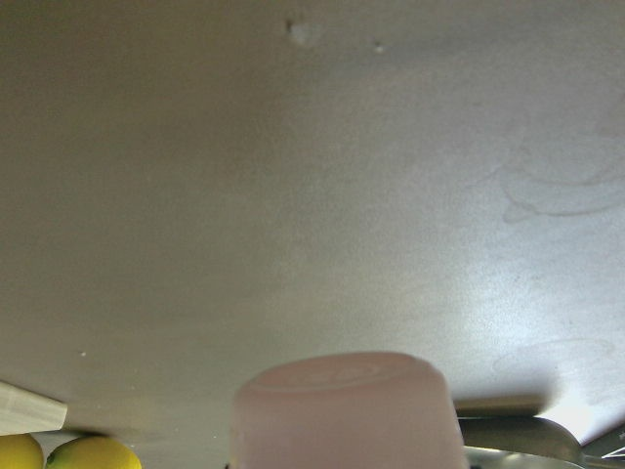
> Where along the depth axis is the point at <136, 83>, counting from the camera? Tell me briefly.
Estimated at 10.0 cm.
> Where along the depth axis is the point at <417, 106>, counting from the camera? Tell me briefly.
Estimated at 10.9 cm.
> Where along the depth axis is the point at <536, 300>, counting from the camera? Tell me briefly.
Estimated at 20.5 cm.
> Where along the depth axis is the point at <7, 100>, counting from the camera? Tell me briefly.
Estimated at 10.2 cm.
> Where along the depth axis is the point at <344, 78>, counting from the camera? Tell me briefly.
Estimated at 10.1 cm.
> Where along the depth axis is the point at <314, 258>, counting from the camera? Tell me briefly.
Estimated at 16.6 cm.
